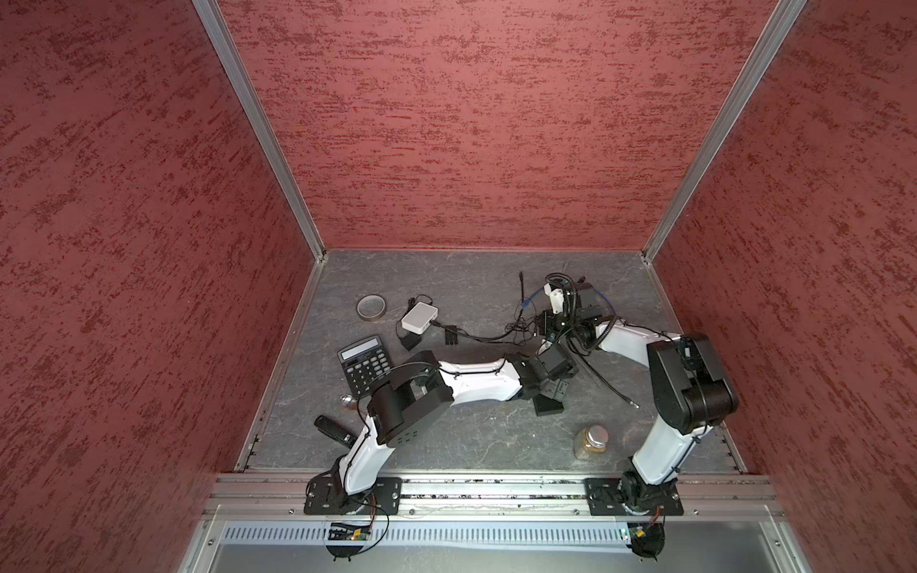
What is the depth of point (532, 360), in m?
0.713
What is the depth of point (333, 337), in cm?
101.7
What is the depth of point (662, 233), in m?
1.198
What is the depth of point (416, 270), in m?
1.186
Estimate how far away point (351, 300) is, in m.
1.097
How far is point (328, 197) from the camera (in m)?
1.101
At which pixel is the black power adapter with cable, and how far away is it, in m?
(409, 340), 0.986 m
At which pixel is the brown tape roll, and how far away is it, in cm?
(369, 307), 108.1 cm
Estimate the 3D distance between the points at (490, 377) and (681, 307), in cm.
83.0
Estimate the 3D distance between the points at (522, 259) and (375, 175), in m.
0.562
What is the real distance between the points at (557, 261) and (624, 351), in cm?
60.8
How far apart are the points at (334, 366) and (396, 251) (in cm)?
46.0
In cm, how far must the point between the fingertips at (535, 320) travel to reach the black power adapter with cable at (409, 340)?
36.5
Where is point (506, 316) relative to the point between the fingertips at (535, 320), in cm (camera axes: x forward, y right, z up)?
8.6, -7.1, 0.1
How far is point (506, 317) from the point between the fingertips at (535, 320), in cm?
11.5
